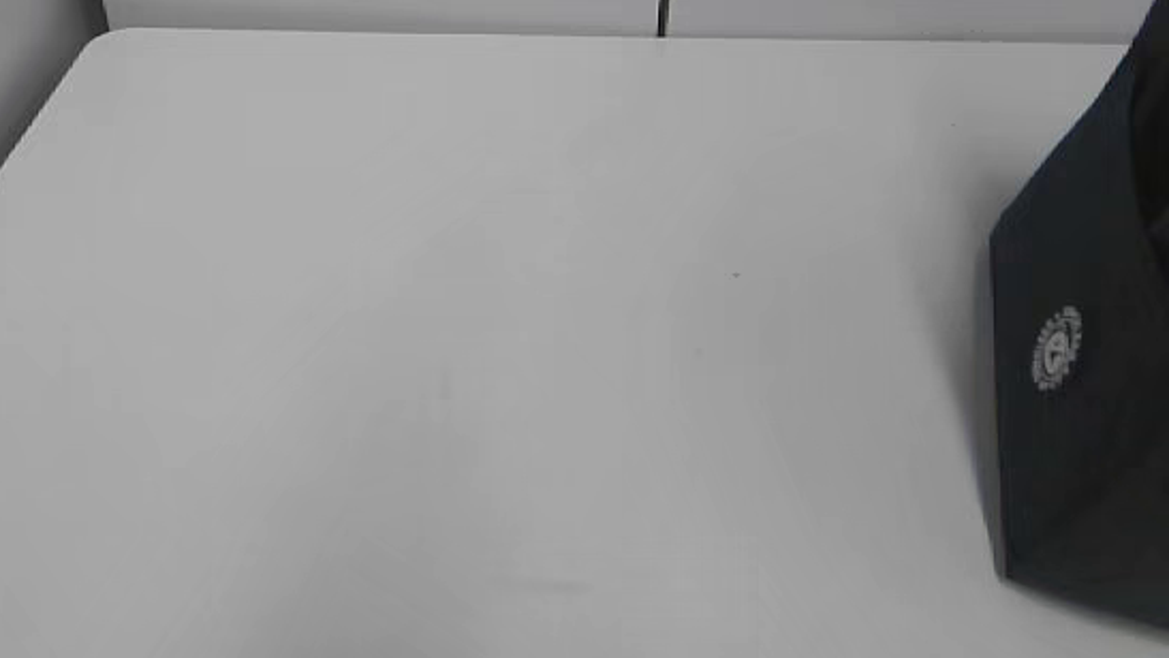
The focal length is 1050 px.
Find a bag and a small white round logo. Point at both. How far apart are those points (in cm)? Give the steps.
Bag: at (1080, 240), depth ≈ 45.0 cm
Small white round logo: at (1063, 334), depth ≈ 44.1 cm
Difference in the image plane ≈ 4.1 cm
Depth difference = 45.0 - 44.1 = 0.9 cm
Distance = sqrt(difference in the image plane^2 + depth difference^2) = sqrt(4.1^2 + 0.9^2) = 4.2 cm
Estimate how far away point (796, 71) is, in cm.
73.7
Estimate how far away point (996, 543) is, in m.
0.445
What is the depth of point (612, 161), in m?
0.660
